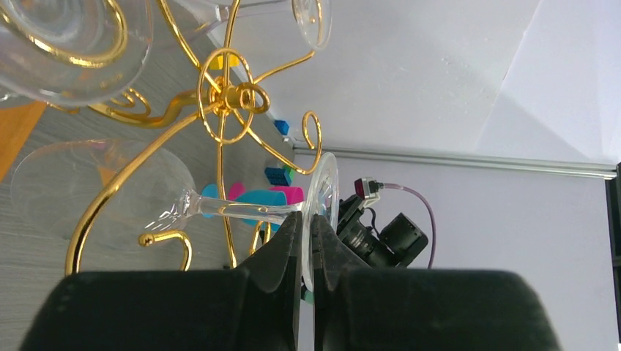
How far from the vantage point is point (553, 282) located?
0.822 meters

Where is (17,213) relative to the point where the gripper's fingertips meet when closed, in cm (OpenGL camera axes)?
(-33.4, -2.4, -21.1)

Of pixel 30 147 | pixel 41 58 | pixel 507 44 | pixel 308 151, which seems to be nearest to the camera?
pixel 41 58

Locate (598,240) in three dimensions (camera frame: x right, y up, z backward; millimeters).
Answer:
(760, -171, -826)

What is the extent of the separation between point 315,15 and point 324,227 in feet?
0.623

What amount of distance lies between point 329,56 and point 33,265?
600mm

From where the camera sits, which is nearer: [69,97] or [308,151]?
[69,97]

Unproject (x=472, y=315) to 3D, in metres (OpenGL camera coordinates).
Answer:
(0.016, -0.014, -0.031)

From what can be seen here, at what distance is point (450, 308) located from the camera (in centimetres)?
3.1

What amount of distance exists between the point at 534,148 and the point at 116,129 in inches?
38.87

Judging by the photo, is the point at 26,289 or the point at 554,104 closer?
the point at 26,289

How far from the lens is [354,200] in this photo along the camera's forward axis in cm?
54.0

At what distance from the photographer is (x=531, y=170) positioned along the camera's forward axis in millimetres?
925

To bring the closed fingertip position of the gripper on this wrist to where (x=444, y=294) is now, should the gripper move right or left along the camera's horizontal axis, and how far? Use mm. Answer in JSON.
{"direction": "right", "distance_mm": 17}

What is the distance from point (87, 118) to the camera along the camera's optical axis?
425 millimetres

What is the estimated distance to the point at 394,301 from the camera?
0.032 m

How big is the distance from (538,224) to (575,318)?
240 millimetres

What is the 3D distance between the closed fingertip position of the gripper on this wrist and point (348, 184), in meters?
0.945

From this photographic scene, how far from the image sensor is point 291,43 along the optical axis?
65.5 cm

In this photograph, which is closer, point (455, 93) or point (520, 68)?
point (520, 68)

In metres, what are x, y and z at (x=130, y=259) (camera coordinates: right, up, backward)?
(-0.294, -0.137, -0.514)

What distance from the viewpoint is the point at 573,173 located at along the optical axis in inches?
35.09

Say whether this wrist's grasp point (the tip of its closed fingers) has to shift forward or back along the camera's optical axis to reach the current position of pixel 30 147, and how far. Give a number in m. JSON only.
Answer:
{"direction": "forward", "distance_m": 0.216}

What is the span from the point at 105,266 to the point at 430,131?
0.812 metres

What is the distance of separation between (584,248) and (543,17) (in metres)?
0.660

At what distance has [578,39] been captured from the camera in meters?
0.521

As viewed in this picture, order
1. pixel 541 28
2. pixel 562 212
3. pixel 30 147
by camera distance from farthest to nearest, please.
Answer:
pixel 562 212 → pixel 541 28 → pixel 30 147
